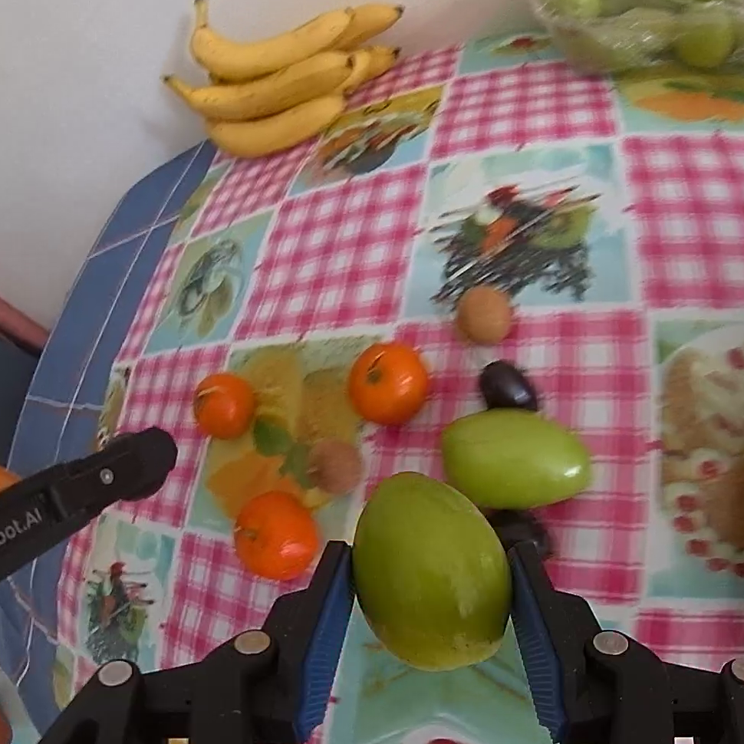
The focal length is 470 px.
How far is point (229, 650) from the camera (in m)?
0.070
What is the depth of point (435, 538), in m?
0.105
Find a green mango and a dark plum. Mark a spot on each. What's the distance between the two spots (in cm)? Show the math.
Green mango: pixel (430, 572), depth: about 10.1 cm
Dark plum: pixel (507, 386), depth: about 18.0 cm
Offset across the image: about 5.7 cm
Depth offset = 18.0 - 10.1 = 7.9 cm
Straight-line distance = sqrt(offset across the image^2 + depth offset^2) = sqrt(5.7^2 + 7.9^2) = 9.7 cm
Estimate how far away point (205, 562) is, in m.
0.242
